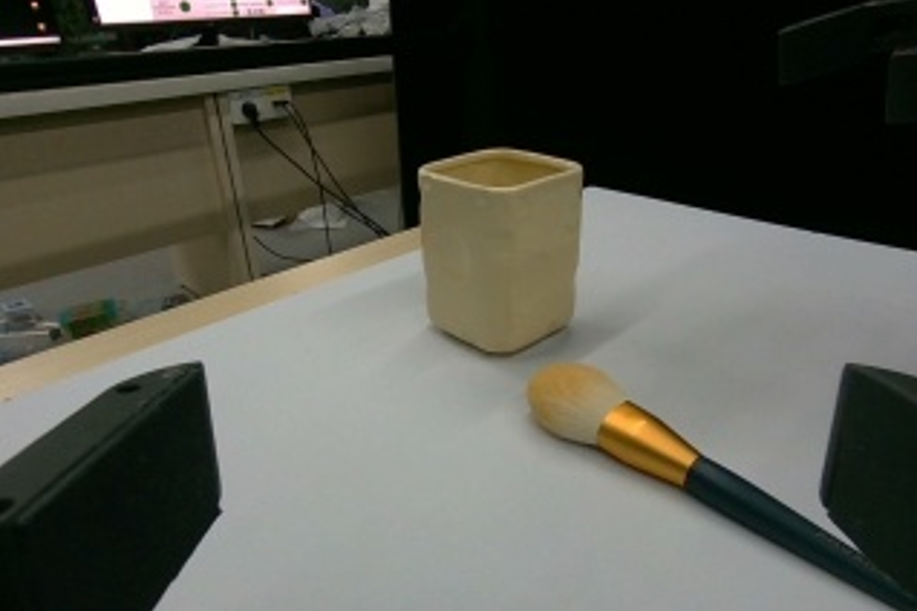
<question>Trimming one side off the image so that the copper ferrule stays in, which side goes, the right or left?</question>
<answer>left</answer>
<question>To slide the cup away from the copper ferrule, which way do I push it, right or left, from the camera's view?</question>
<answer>left</answer>
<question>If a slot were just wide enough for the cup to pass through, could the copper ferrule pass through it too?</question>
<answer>yes</answer>
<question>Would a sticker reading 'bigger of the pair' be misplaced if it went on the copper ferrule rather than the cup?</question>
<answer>yes</answer>
